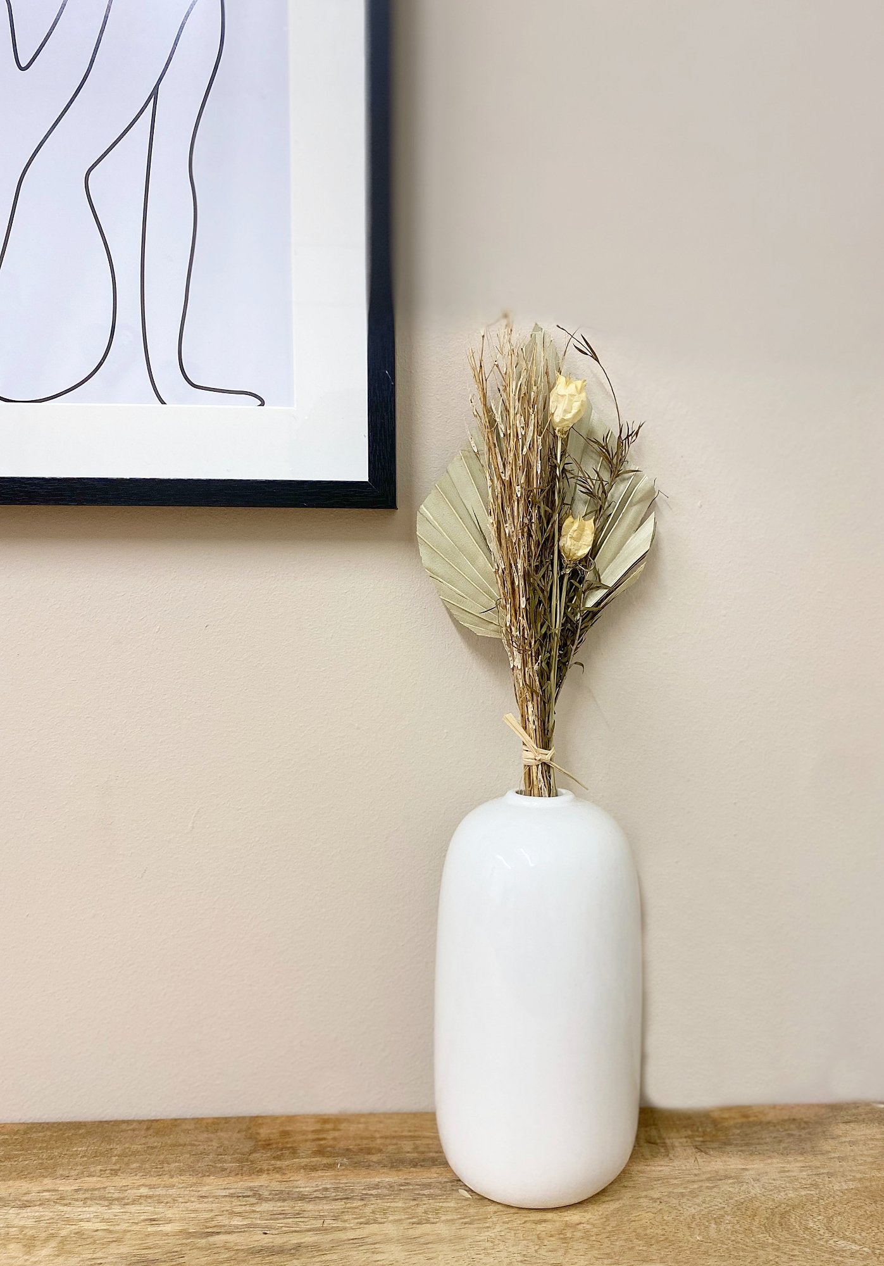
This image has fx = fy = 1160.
The real-world width of the white ceramic vase is close to 4.6 inches.
The longest measurement of the raffia tie is around 2.6 inches.
The estimated length of the white ceramic vase is 9.3 inches.
